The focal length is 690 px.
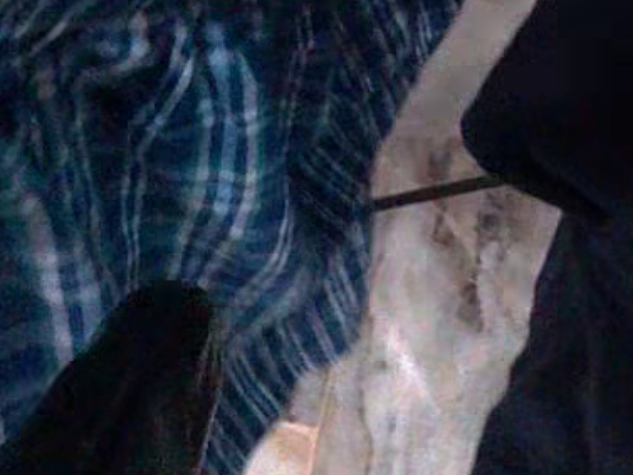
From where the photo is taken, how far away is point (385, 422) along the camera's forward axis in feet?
2.324

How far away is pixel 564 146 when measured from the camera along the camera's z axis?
0.122 meters

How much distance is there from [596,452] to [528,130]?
2.46 inches

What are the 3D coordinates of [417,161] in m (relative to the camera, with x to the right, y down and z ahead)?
(0.132, -0.098, 0.885)

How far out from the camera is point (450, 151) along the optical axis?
89.1 centimetres

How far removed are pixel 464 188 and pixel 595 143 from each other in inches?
29.51

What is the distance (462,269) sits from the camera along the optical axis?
0.797 meters

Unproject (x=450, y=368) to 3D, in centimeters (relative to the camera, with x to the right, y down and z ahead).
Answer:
(14.9, 14.5, 73.3)

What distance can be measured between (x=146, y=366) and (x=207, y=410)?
18mm

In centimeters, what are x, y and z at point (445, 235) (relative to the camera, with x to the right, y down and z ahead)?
(15.9, -0.2, 82.4)

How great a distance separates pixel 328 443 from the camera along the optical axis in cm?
70.2

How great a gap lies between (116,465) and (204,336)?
1.09 inches

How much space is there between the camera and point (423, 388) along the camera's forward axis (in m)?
0.724

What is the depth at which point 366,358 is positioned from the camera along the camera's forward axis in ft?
2.445

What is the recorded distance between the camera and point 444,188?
0.855 metres

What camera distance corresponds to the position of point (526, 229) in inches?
32.36
